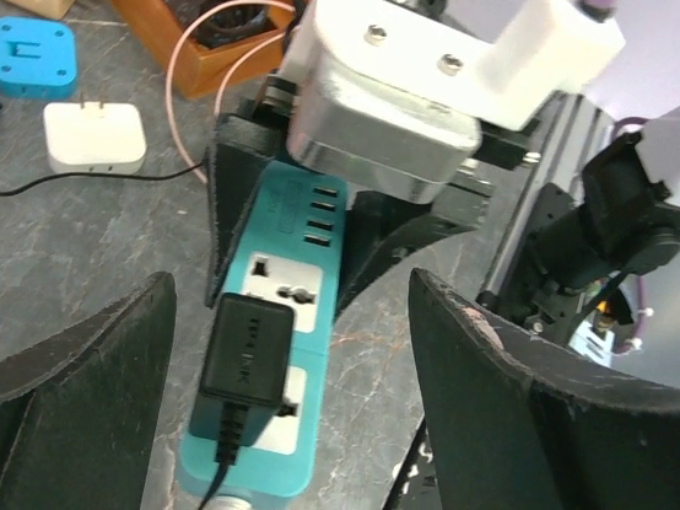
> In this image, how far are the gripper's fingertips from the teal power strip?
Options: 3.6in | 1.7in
3.6in
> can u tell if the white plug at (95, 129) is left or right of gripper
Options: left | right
left
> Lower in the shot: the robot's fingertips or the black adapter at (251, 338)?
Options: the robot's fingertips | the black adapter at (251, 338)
the black adapter at (251, 338)
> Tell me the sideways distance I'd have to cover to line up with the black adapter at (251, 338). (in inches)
0.5in to the left.
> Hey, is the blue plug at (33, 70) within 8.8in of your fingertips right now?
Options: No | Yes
No
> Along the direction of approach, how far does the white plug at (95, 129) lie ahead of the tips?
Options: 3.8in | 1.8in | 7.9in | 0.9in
7.9in
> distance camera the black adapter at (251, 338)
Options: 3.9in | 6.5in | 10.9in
6.5in
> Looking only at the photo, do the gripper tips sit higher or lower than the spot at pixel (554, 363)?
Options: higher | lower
higher
